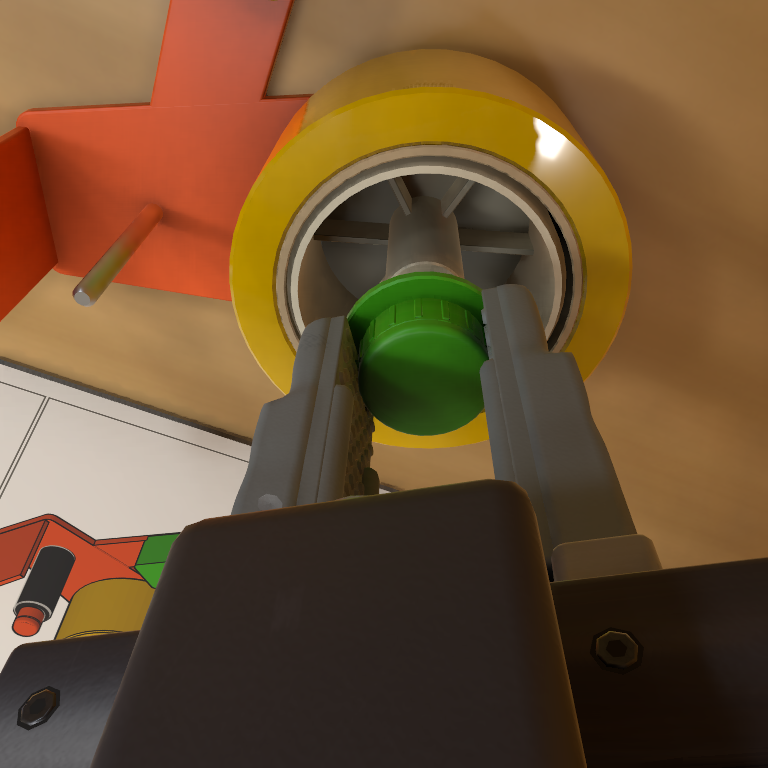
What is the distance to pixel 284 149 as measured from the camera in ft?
0.52

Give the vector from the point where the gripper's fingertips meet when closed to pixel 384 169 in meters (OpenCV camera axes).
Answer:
(-0.009, -0.044, 0.004)

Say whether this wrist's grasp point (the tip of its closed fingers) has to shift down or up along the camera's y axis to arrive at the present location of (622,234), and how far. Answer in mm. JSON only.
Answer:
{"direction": "up", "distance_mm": 30}

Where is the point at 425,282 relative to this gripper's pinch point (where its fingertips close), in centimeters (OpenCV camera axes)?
(0.0, -1.5, -0.9)

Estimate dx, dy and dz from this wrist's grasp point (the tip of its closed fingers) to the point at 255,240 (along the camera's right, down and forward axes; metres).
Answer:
(-0.042, -0.029, 0.015)

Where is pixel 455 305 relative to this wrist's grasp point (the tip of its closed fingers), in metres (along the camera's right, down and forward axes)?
(0.006, -0.010, -0.008)

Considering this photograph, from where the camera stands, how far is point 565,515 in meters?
0.09

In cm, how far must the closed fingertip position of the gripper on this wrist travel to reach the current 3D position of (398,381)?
1.3

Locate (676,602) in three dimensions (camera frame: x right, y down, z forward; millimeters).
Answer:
(29, 21, 67)

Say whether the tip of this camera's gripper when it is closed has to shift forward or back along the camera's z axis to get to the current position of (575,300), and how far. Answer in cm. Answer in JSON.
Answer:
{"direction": "forward", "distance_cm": 2.1}

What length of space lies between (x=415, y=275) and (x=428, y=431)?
0.04m

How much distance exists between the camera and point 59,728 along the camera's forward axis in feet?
0.23

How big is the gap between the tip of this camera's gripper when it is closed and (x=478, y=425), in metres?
0.05

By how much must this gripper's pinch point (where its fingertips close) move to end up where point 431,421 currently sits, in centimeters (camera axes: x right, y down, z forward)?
(0.1, 1.6, -0.3)

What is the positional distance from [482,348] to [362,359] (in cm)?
2.6

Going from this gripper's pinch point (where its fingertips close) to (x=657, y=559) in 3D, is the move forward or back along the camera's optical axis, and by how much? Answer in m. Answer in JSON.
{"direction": "back", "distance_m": 0.076}

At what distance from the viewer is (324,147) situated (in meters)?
0.16

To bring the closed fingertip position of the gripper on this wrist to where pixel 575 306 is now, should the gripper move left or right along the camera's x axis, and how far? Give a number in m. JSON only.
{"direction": "right", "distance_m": 0.041}

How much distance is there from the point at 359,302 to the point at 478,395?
34 millimetres

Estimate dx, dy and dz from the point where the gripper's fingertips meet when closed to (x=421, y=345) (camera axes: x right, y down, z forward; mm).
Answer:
(-1, -1, -15)
